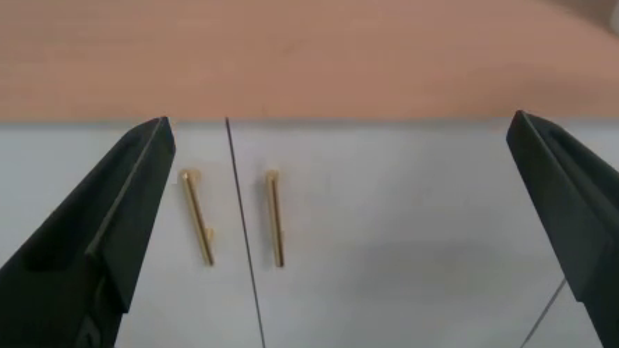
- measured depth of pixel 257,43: 43.0 cm
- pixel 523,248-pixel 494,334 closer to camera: Pixel 523,248
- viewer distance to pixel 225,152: 39.6 cm
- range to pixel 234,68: 39.4 cm
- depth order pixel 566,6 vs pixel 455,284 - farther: Pixel 455,284
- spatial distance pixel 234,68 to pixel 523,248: 38.7 cm
